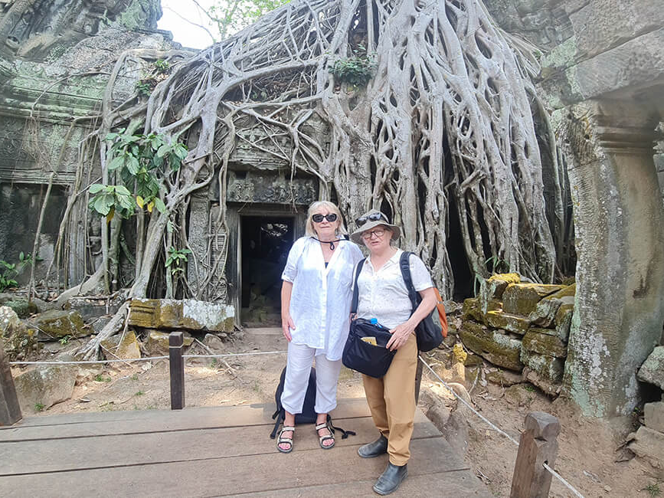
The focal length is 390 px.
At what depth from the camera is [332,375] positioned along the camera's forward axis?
1972 mm

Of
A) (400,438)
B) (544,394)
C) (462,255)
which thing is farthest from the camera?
(462,255)

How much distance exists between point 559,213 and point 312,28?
14.8 ft

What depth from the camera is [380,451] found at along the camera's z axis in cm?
186

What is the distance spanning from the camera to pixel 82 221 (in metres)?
5.56

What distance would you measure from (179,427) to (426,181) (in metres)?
3.66

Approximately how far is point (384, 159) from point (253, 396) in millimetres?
3029

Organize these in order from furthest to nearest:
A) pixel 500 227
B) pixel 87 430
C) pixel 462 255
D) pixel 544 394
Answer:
1. pixel 462 255
2. pixel 500 227
3. pixel 544 394
4. pixel 87 430

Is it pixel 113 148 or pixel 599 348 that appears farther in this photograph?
pixel 113 148

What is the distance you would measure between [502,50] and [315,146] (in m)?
2.78

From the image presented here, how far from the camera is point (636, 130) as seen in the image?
2212 mm

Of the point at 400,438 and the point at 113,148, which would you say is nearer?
the point at 400,438

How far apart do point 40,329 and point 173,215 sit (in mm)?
1892

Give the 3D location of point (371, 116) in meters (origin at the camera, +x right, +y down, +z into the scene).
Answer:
(0.52, -1.74, 5.13)

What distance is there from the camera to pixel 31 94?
5.72m

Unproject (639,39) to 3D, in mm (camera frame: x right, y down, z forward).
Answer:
(1420, -966, 1790)

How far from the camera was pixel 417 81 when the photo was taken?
16.5 ft

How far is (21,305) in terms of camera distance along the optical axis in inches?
191

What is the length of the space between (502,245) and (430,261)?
80cm

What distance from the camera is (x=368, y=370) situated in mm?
1659

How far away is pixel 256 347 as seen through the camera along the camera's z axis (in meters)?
5.06

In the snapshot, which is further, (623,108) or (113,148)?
(113,148)

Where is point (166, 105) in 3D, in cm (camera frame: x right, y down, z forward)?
(-230, -199, 542)
